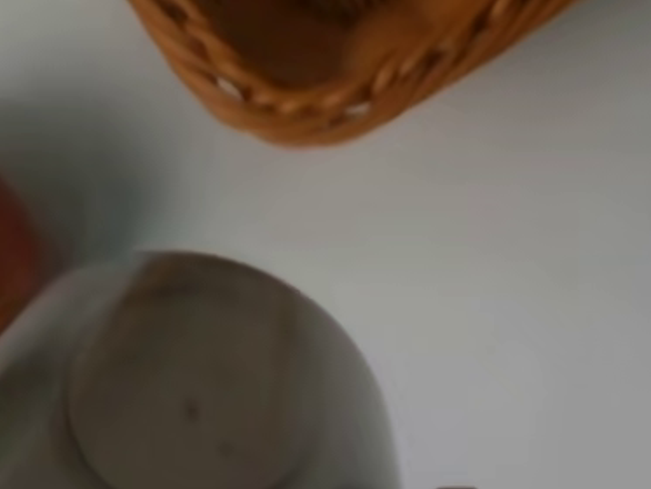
[request] please estimate depth for the spot at 180,121
a. 0.16 m b. 0.23 m c. 0.46 m d. 0.32 m
[reply] d.
[request] Need to know the nearer one: the spot at 229,213 or the spot at 220,4.
a. the spot at 229,213 b. the spot at 220,4
[reply] b.
[request] Along the viewing direction, how far away is the spot at 281,41?
a. 0.28 m b. 0.41 m
[reply] a.
[request] Find the depth of the spot at 445,117.
a. 0.17 m b. 0.09 m c. 0.32 m d. 0.05 m
[reply] c.
[request] Which one's further back, the spot at 253,84 or the spot at 589,437?
a. the spot at 589,437 b. the spot at 253,84
[reply] a.
